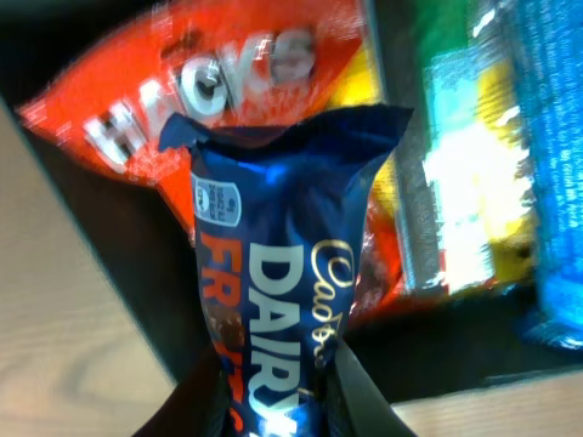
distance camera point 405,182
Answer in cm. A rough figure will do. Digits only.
13
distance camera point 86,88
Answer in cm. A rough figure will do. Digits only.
12
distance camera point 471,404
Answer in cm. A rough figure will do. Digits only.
26
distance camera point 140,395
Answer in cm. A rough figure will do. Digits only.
27
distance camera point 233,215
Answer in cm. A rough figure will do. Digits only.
6
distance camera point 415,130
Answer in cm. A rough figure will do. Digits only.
12
